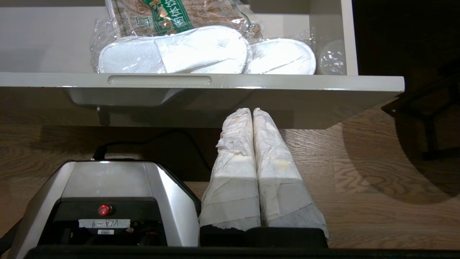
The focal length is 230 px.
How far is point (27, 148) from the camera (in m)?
0.856
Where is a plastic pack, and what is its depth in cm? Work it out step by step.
Location: (147, 17)
Edges: (110, 17), (256, 19)
Span in the image = √((256 − 110)² + (19 − 17)²) = 146 px
Actual span ≈ 29.9 cm
Depth = focal length × actual span ÷ span in the image = 230 × 29.9 ÷ 146 = 47.1 cm
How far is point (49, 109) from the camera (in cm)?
36.9
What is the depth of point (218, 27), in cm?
42.2
